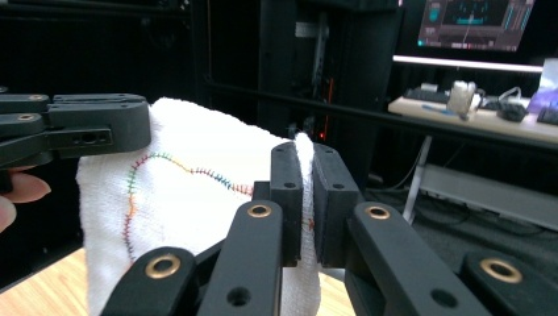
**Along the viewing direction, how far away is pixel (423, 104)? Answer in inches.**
It's about 44.2 in away.

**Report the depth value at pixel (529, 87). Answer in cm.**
That's 118.3 cm.

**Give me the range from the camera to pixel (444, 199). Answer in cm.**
About 187.8 cm from the camera.

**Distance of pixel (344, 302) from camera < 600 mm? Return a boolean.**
true

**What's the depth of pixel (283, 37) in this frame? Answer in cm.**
Looks like 139.1 cm.

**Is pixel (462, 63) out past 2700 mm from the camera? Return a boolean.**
false

